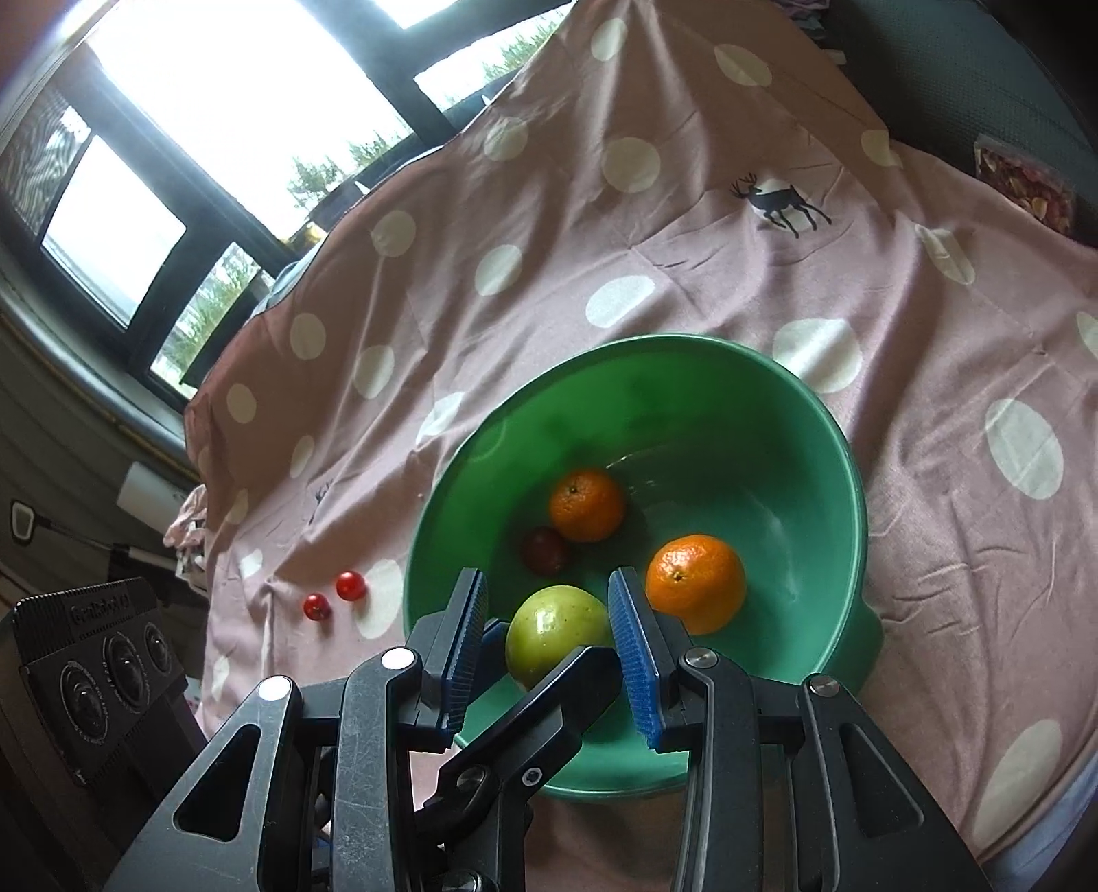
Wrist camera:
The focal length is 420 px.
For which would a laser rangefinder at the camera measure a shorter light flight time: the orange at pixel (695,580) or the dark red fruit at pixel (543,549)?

the orange

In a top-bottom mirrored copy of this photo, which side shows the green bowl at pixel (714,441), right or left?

right

